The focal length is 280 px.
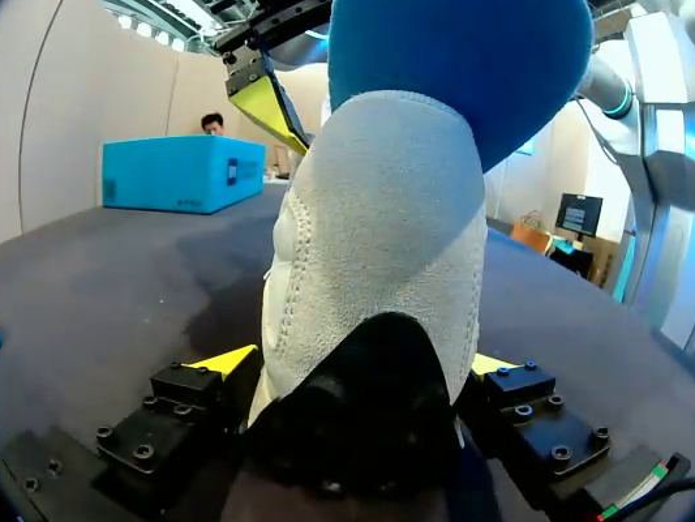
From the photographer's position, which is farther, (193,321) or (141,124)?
(141,124)

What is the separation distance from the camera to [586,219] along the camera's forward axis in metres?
1.696

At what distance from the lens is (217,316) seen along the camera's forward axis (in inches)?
6.77

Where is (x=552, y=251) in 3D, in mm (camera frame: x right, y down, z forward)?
(1470, -51, 1590)

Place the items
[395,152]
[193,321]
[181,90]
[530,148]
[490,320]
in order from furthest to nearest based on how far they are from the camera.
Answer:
[181,90] > [530,148] > [490,320] > [193,321] > [395,152]

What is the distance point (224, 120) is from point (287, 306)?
9.253ft

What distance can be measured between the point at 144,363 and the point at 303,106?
101.68 inches

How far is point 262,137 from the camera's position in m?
2.359

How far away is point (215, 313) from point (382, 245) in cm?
15.4

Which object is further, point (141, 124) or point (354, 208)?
point (141, 124)

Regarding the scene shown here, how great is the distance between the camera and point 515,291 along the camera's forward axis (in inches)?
10.69

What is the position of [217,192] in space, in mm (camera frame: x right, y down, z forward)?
(-240, -123, 456)

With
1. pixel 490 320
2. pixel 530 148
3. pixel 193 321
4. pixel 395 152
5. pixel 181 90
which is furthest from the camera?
pixel 181 90

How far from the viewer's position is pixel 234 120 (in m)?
2.322

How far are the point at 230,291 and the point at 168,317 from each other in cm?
5.9

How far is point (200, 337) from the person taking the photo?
14.7cm

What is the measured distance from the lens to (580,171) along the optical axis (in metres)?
2.017

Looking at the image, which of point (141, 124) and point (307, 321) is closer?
point (307, 321)

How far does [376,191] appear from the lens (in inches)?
2.60

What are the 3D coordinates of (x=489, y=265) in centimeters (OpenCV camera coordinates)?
(20.0, 0.8, 35.3)

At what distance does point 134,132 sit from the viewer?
154.6 centimetres

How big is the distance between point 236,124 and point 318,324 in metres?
2.886
